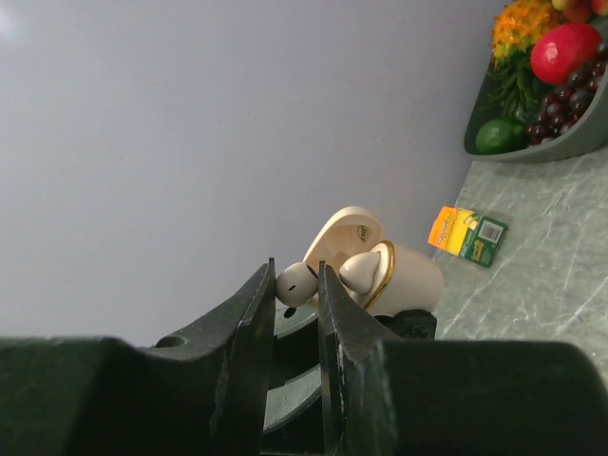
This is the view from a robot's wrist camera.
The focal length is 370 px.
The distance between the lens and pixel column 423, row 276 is 13.5cm.
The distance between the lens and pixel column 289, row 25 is 65.4cm.
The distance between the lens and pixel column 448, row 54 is 70.7cm.
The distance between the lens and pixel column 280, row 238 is 70.9cm.
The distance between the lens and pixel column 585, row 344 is 38.9cm.
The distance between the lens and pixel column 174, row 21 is 61.9cm.
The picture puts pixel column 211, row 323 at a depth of 8.6cm.
